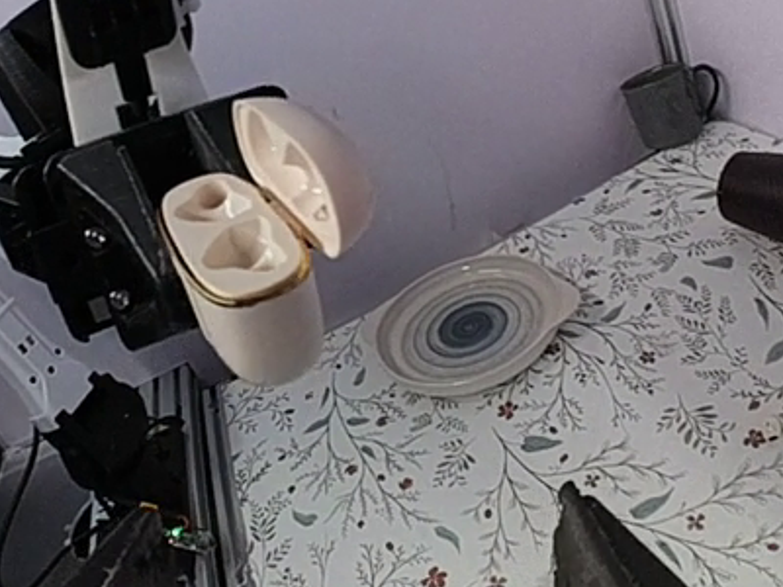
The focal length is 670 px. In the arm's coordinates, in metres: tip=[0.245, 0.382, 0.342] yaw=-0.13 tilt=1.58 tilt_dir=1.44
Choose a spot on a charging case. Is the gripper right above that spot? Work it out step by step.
Charging case: pixel (241, 237)
Spot straight below the gripper: below the picture
Offset right in the picture ≈ -0.012 m
Offset up in the picture ≈ 0.052 m
Picture right, in the arm's axes = (cos(yaw), sin(yaw)) = (cos(-0.13), sin(-0.13)) = (0.992, -0.130)
Picture up, in the arm's axes = (-sin(yaw), cos(yaw)) = (0.130, 0.992)
Move = offset right · picture right + offset up · picture up = -0.012 · (0.992, -0.130) + 0.052 · (0.130, 0.992) = (-0.005, 0.053) m
New position = tip + move = (0.245, 0.382) + (-0.005, 0.053) = (0.240, 0.435) m
Length of the move = √((-0.005)² + 0.053²) = 0.053 m
Lined up (within 0.02 m)? 0.053 ≥ 0.02, so no
